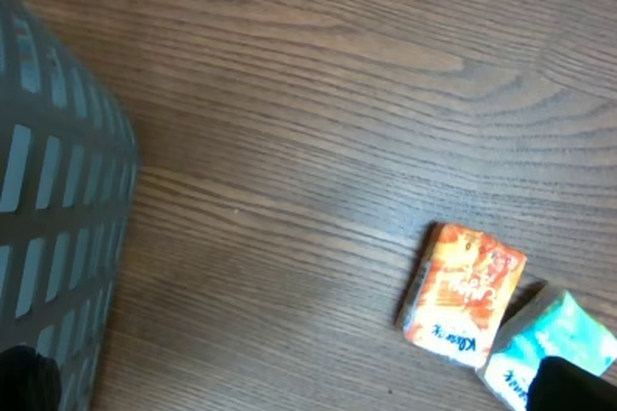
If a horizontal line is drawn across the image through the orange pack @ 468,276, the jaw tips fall below it.
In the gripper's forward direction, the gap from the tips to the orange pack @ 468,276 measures 18.2 cm.
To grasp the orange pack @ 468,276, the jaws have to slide right.
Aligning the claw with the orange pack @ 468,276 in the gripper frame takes 10.7 cm to the right and 10.3 cm down.
